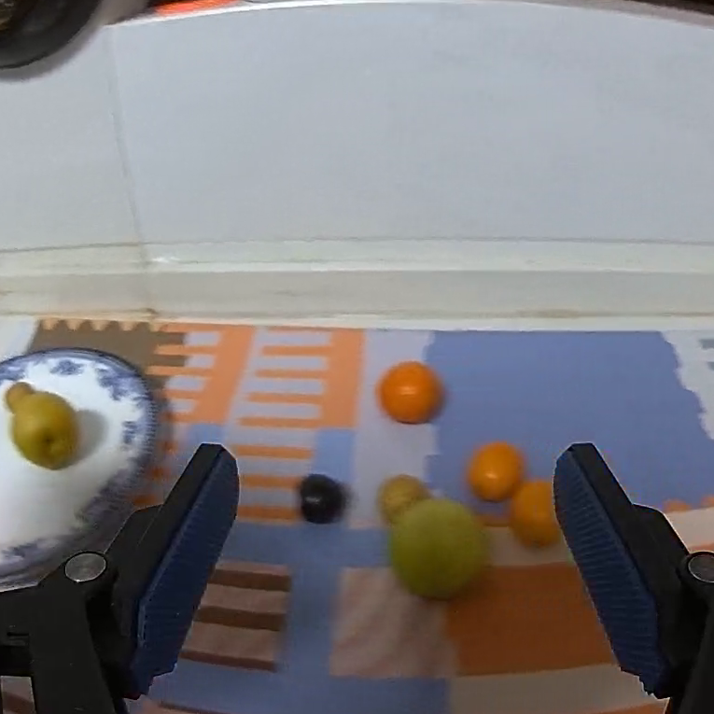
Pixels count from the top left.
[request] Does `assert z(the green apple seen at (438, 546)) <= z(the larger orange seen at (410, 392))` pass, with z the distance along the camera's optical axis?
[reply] Yes.
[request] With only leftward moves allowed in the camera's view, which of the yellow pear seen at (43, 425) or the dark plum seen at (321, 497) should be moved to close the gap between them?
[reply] The dark plum.
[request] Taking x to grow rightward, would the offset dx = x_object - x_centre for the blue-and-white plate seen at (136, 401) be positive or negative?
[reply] Negative.
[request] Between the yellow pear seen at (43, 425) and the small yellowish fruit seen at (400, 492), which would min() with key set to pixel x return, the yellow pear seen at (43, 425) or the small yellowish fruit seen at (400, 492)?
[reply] The yellow pear.
